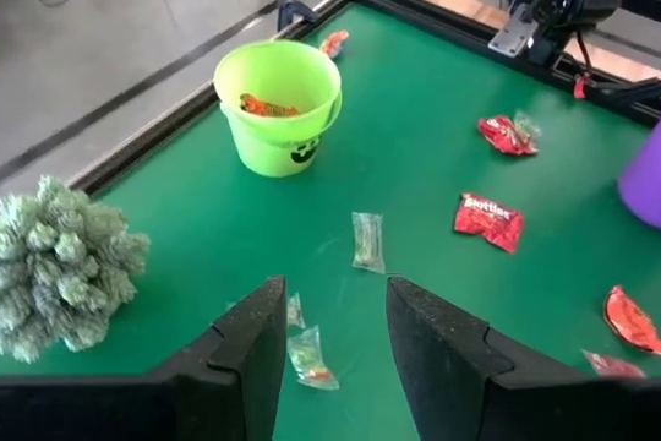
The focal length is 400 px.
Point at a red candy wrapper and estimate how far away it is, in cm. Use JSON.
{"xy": [487, 219], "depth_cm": 49.8}
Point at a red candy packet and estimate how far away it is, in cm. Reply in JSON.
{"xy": [610, 366], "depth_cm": 40.1}
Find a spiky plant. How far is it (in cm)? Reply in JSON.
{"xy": [49, 259], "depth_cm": 30.5}
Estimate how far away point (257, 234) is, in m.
0.477
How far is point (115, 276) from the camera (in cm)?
33.5
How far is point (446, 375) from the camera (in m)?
0.072
